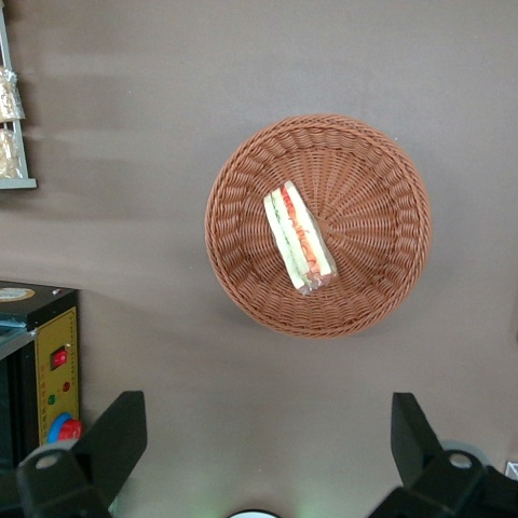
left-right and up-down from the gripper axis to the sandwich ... 0.9 centimetres right and 2.7 centimetres up
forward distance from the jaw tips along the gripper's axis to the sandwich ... 35.8 centimetres
